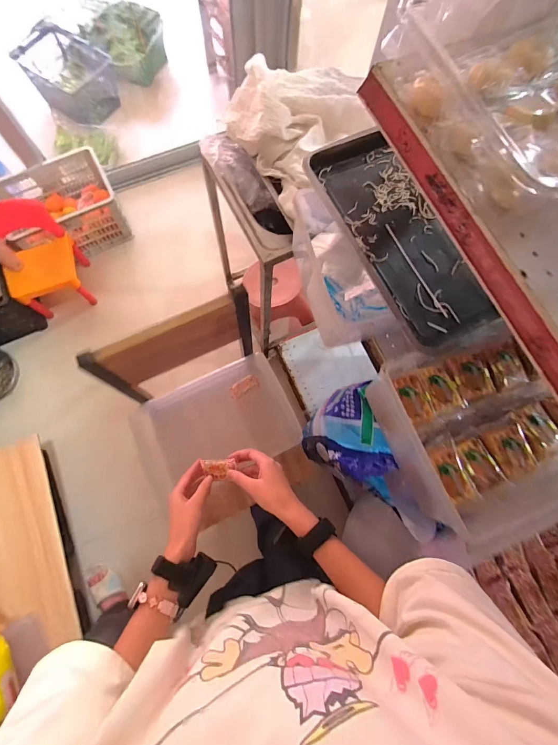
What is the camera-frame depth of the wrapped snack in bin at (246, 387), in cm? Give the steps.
Edges: (231, 394), (256, 378)
Physical size parallel to the image plane ≈ 8.1 cm
Size in pixels = √((256 − 231)² + (394 − 378)²) = 30 px
Focal length ≈ 330 px
Depth = focal length × physical size ÷ size in pixels = 330 × 8.1 ÷ 30 = 89.1 cm
